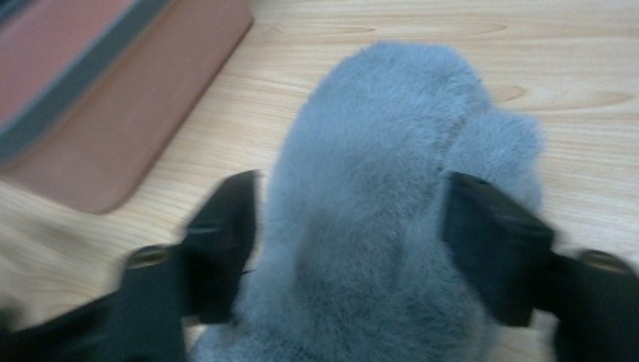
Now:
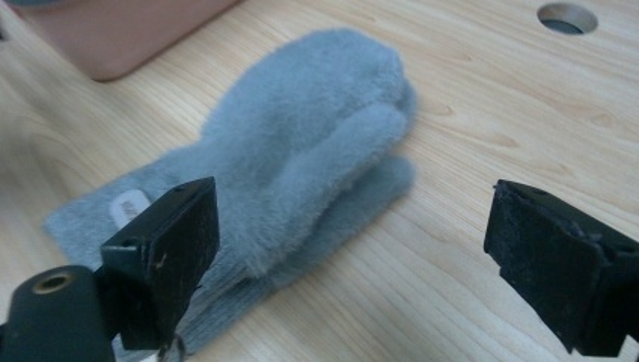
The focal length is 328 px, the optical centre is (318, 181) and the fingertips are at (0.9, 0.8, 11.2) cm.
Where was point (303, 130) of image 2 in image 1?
[407, 187]
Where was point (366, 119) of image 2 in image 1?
[487, 140]
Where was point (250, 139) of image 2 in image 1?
[355, 231]
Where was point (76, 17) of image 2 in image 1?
[56, 155]
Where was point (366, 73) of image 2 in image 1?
[436, 83]
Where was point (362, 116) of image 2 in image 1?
[474, 138]
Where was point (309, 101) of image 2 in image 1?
[396, 146]
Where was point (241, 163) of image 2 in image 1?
[359, 271]
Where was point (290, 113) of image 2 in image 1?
[382, 173]
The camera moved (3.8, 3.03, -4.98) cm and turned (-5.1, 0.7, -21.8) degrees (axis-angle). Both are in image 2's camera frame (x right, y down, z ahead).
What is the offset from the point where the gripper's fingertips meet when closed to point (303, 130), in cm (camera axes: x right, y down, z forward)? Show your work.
Same point in image 1: (407, 187)
Lens distortion: small
Corrected for the turn = (407, 187) rotated by (5.1, -0.7, 21.8) degrees = (400, 190)
Disparity in x = 400 − 303 = 97 px
Pixels from centre = 400 − 318 = 82 px
Depth = (focal length × move right − pixels from centre × move ahead) / disparity = (328 × 3.8 − 82 × (-4.98)) / 97 = (1246.4 − (-408.36)) / 97 = 1654.76 / 97 = 17.1 cm
Right of the camera = (x − centre x) × depth / focal length = (303 − 318) × 17.1 / 328 = -0.8 cm
Down from the camera = (y − centre y) × depth / focal length = (130 − 181) × 17.1 / 328 = -2.7 cm
From the fingertips = (right, down, depth) − fingertips = (-0.8, -2.7, 17.1) − (0.9, 0.8, 11.2) = (-1.7, -3.5, 5.9) cm
Is that point where the fingertips would close? no
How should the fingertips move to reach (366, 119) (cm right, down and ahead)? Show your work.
Same point in image 1: (487, 140)
Lens distortion: small
Corrected for the turn = (487, 140) rotated by (5.1, -0.7, 21.8) degrees = (492, 176)
Disparity in x = 492 − 366 = 126 px
Pixels from centre = 492 − 318 = 174 px
Depth = (focal length × move right − pixels from centre × move ahead) / disparity = (328 × 3.8 − 174 × (-4.98)) / 126 = (1246.4 − (-866.52)) / 126 = 2112.92 / 126 = 16.8 cm
Right of the camera = (x − centre x) × depth / focal length = (366 − 318) × 16.8 / 328 = 2.5 cm
Down from the camera = (y − centre y) × depth / focal length = (119 − 181) × 16.8 / 328 = -3.2 cm
From the fingertips = (right, down, depth) − fingertips = (2.5, -3.2, 16.8) − (0.9, 0.8, 11.2) = (1.6, -4.0, 5.6) cm
Is that point where the fingertips would close? no
